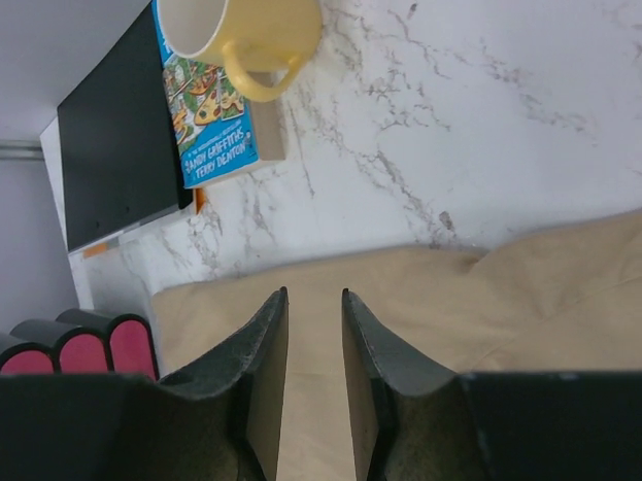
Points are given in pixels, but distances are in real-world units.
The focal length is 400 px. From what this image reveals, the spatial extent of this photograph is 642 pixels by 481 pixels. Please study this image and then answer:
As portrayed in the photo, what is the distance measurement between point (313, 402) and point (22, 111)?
0.630 meters

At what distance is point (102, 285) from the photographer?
64.6cm

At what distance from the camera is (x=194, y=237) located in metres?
0.469

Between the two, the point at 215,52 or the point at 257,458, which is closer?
the point at 257,458

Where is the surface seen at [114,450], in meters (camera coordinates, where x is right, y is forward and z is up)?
(-0.016, 0.032, -0.017)

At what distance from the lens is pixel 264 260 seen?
0.401 m

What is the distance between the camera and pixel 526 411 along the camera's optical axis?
0.106ft

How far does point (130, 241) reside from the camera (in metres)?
0.566

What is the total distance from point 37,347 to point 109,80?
0.341 meters

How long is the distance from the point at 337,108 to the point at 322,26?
0.217 ft

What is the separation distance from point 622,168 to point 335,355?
0.801 ft

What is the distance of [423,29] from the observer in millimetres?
272

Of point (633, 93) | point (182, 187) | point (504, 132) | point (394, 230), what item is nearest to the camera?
point (633, 93)

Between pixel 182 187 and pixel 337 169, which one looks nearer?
pixel 337 169

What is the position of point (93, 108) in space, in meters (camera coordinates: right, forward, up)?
(-0.313, 0.550, 0.181)

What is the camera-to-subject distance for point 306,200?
0.356 metres

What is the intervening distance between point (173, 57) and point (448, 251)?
1.103 ft

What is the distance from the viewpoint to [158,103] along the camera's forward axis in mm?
439

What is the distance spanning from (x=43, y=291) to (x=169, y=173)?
1.595 feet

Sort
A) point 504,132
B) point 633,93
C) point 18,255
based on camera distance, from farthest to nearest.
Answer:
point 18,255, point 504,132, point 633,93

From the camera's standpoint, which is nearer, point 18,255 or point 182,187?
point 182,187

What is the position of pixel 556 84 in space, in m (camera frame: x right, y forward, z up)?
(0.135, 0.229, 0.089)

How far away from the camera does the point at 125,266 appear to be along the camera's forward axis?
1.929ft
